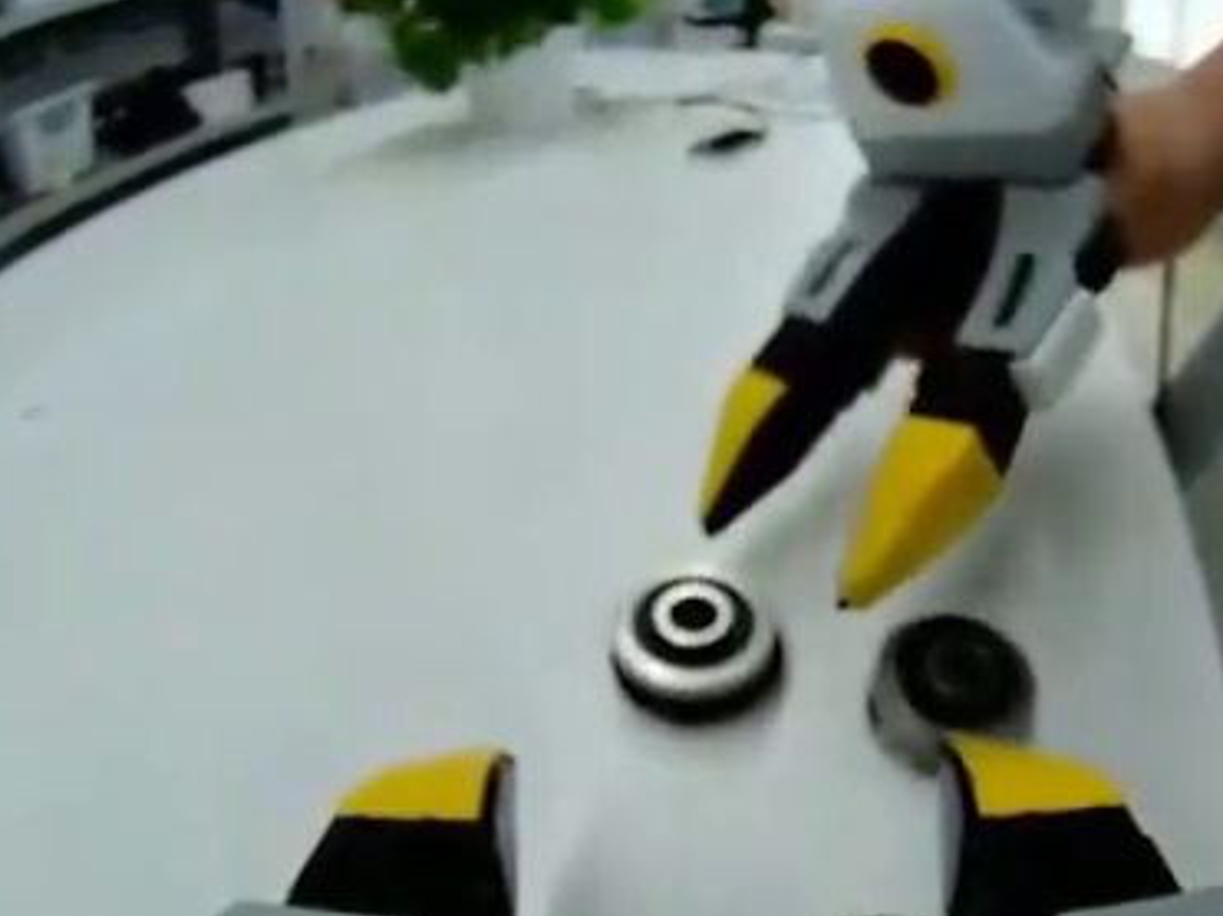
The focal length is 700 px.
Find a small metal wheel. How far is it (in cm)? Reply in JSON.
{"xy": [693, 650], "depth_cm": 16.2}
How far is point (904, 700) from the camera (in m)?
0.15
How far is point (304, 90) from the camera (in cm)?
181.1
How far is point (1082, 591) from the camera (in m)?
0.20
